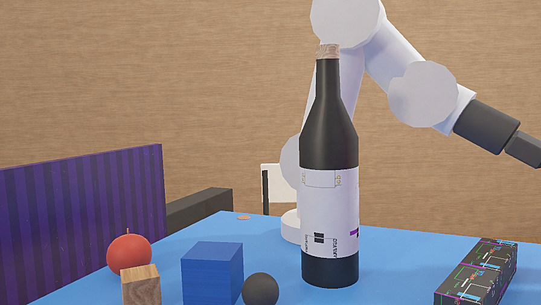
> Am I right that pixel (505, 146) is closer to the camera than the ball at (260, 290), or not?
No.
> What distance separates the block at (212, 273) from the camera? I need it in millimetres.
461mm.
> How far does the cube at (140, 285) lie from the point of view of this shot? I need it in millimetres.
456mm.
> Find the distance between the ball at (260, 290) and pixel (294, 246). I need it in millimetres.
223mm.
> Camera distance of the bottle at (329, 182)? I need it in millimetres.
490mm.
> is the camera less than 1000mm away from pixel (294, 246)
Yes.
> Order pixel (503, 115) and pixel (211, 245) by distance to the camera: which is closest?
Pixel (211, 245).
